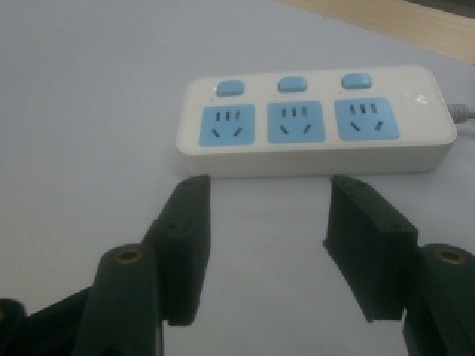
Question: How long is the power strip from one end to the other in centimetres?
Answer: 16.6 centimetres.

